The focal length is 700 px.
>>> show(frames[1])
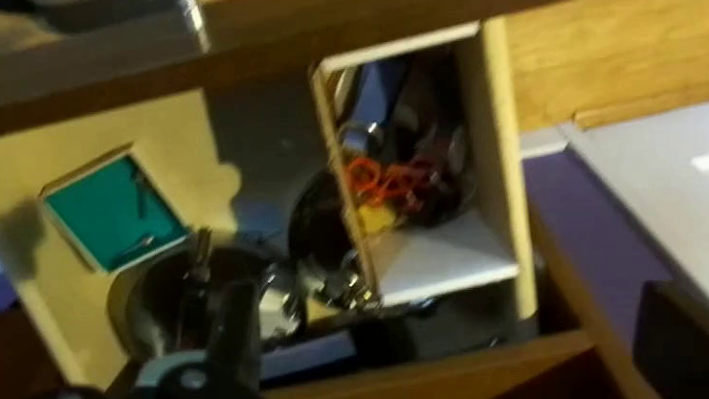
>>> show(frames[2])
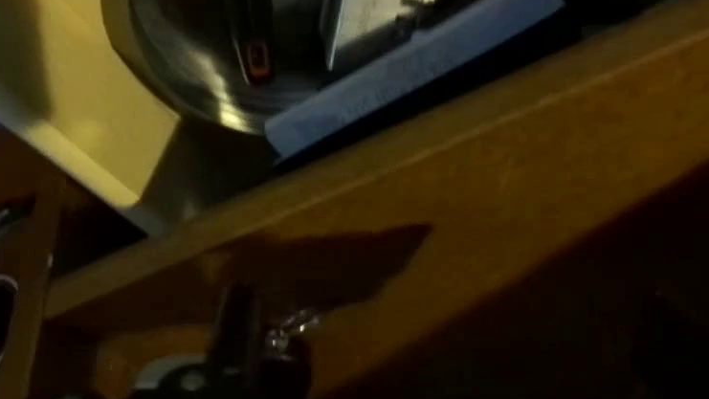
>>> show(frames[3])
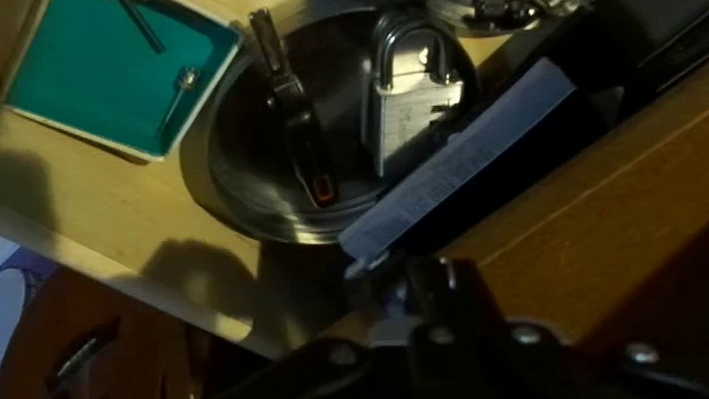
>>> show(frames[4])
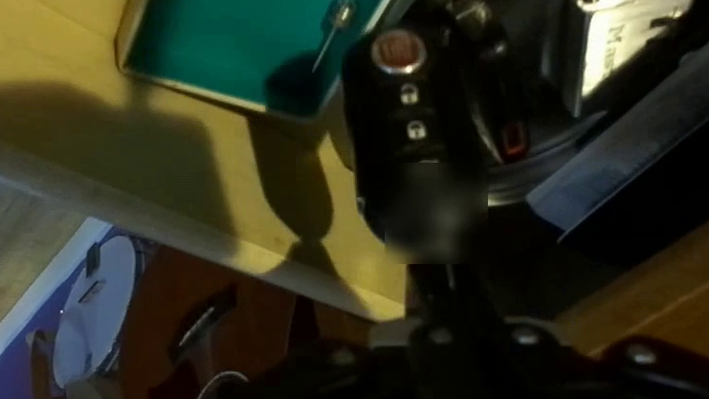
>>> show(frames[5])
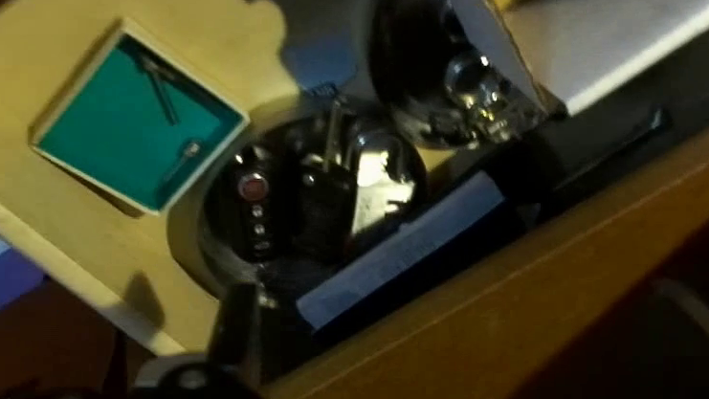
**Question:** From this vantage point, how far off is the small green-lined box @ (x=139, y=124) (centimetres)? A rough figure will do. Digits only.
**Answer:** 32

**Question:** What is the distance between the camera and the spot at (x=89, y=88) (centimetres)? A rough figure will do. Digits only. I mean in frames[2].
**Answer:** 27

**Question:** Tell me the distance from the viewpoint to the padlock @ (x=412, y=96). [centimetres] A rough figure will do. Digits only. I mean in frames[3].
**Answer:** 32

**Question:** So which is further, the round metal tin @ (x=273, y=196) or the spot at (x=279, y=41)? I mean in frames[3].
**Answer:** round metal tin @ (x=273, y=196)

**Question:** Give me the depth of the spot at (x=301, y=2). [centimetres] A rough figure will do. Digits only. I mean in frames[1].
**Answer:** 37

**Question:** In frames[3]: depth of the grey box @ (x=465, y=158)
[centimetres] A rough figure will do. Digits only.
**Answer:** 31

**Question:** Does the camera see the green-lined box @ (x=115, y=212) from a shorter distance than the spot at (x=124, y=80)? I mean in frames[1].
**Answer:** No

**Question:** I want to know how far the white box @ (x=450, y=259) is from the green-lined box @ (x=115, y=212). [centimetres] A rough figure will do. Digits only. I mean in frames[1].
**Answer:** 22

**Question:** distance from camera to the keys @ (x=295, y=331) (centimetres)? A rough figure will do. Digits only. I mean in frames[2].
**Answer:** 26

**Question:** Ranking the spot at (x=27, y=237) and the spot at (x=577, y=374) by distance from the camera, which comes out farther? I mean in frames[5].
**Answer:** spot at (x=577, y=374)

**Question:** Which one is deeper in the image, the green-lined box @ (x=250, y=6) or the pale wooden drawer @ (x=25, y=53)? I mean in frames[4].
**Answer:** green-lined box

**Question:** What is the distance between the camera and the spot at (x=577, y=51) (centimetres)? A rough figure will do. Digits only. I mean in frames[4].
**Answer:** 26

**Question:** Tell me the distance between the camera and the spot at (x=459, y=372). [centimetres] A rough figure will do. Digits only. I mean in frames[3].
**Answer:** 11

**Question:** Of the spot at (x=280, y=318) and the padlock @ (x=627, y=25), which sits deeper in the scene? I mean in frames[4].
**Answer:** spot at (x=280, y=318)

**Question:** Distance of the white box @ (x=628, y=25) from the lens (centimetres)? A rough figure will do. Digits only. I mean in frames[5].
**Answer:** 28

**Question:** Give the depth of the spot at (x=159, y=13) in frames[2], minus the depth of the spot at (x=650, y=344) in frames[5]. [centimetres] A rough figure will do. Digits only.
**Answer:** 12

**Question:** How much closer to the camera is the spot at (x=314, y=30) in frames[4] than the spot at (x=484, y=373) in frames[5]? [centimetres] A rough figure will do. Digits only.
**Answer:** 9

